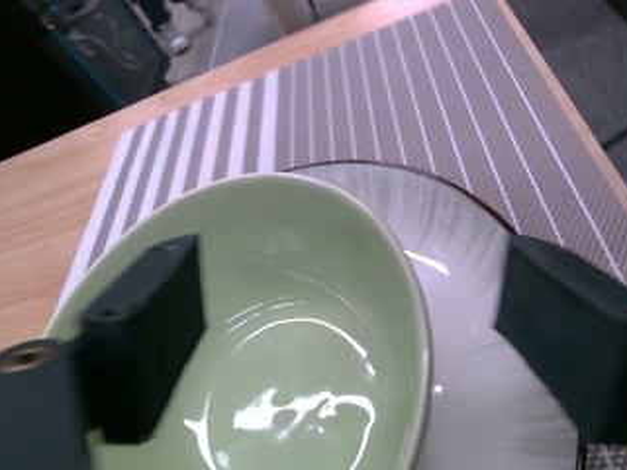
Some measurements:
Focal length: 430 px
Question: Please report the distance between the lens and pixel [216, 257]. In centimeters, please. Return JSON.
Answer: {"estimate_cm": 15.6}

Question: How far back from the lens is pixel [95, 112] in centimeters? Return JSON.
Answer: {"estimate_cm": 137.1}

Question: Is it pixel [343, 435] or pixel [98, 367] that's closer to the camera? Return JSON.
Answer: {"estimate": "pixel [98, 367]"}

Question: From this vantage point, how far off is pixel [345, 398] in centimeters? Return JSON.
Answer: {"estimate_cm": 14.9}

